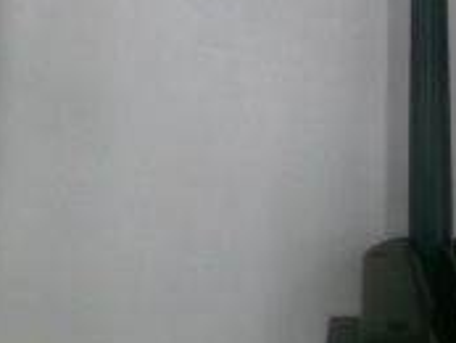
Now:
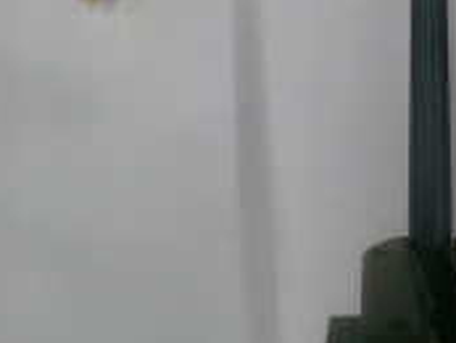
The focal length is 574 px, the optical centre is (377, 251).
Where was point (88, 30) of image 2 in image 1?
out of view
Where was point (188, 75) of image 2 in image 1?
out of view
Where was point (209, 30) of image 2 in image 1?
out of view
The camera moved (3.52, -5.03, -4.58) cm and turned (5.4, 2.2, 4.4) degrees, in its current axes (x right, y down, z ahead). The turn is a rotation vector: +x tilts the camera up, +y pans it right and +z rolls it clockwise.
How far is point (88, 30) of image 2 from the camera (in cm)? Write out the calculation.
Same point in image 1: out of view, so can't triangulate
Depth ≈ 15.9 cm
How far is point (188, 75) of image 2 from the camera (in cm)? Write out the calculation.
Same point in image 1: out of view, so can't triangulate
Depth ≈ 16.1 cm
